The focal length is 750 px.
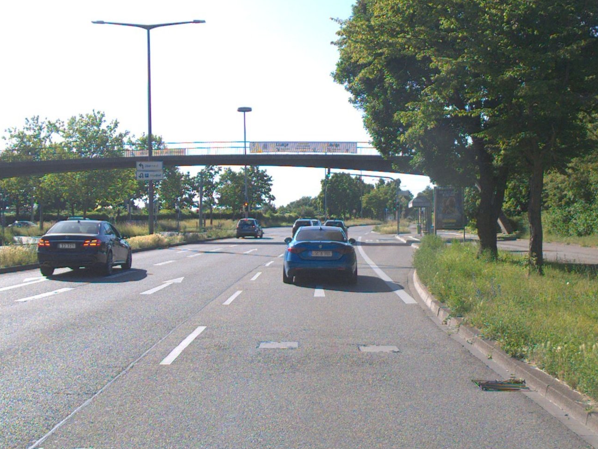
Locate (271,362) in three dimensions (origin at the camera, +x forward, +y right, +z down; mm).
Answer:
(8570, -317, 1493)

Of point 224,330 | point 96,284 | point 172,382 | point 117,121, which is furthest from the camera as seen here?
point 117,121

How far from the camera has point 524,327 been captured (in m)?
9.44

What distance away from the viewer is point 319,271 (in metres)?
17.8

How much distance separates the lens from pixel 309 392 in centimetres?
707

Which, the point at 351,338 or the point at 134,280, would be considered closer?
the point at 351,338

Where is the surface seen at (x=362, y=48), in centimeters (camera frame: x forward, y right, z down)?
(1786, 151, -399)

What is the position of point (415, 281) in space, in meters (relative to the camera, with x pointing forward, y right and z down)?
(20.60, 3.20, 1.48)

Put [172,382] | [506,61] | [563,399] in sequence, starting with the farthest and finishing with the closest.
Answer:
[506,61], [172,382], [563,399]

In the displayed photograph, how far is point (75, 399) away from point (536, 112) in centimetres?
1521

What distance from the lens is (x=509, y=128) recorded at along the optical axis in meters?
18.0

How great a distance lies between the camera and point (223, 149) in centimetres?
6014

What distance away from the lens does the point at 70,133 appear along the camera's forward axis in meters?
65.1

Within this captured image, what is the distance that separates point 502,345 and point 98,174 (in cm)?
6069

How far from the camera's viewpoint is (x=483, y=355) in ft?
29.9

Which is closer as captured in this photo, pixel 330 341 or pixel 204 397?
pixel 204 397

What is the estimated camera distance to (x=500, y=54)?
17927 millimetres

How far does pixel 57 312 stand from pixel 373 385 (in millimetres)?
7382

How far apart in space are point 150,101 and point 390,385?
37007 mm

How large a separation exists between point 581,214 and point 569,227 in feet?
9.24

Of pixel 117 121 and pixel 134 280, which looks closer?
pixel 134 280

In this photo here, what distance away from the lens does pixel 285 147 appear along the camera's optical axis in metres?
55.9

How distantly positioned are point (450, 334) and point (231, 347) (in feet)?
10.9
